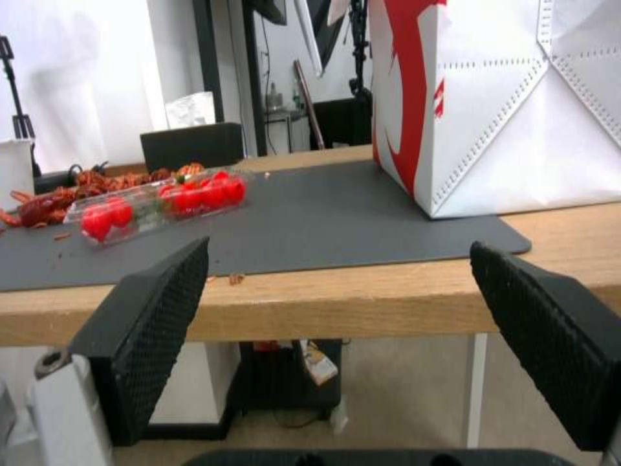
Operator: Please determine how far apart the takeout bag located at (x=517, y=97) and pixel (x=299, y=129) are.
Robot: around 210.4 centimetres
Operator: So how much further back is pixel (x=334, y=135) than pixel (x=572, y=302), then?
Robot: around 268.6 centimetres
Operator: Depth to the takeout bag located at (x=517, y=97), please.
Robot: around 25.9 centimetres
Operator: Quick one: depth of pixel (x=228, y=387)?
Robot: around 121.6 centimetres
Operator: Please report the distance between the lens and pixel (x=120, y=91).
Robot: around 81.9 centimetres
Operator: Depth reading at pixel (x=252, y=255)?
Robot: around 26.8 centimetres
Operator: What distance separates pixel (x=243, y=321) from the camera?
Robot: around 20.9 centimetres
